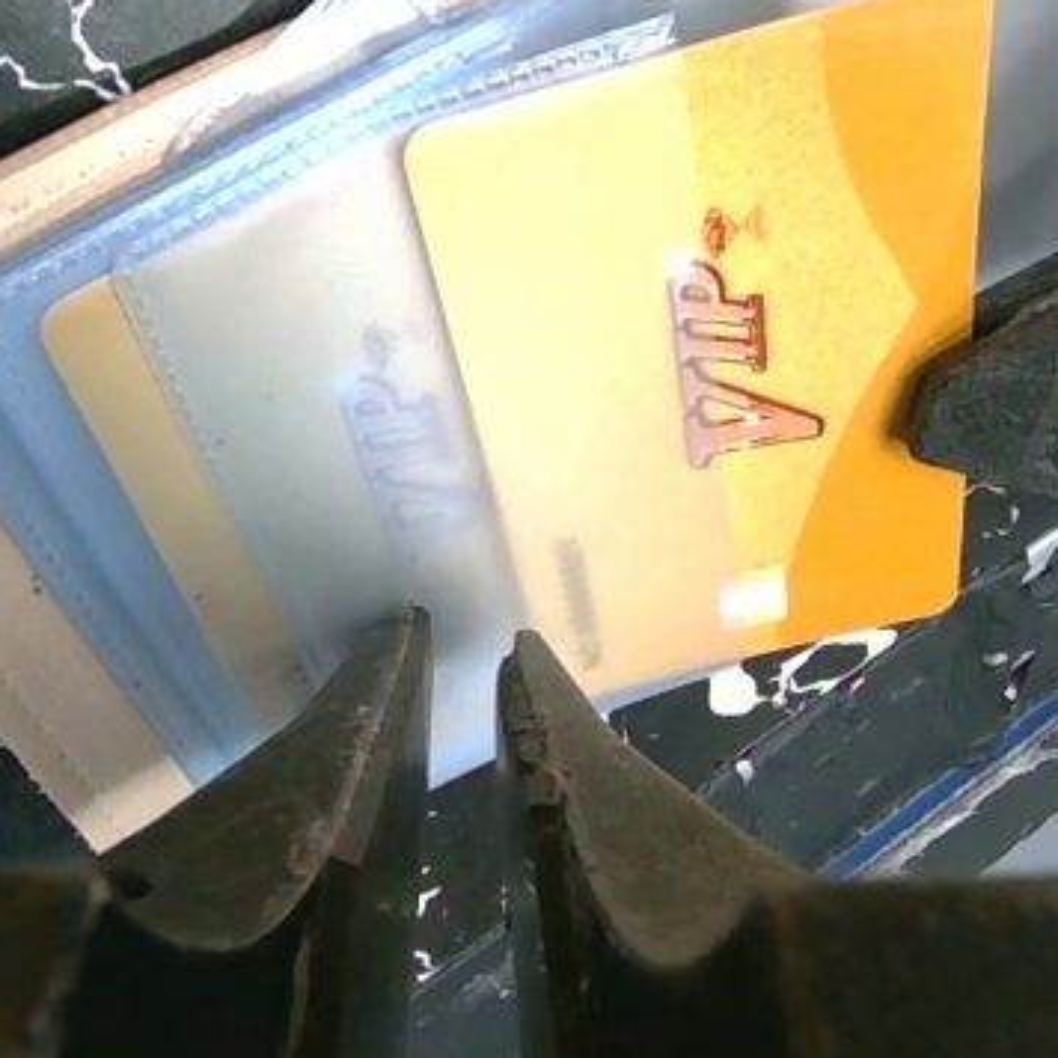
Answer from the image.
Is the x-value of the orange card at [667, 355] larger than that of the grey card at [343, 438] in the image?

Yes

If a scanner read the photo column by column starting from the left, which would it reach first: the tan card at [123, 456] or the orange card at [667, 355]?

The tan card

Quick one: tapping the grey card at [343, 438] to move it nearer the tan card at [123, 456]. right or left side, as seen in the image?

Right

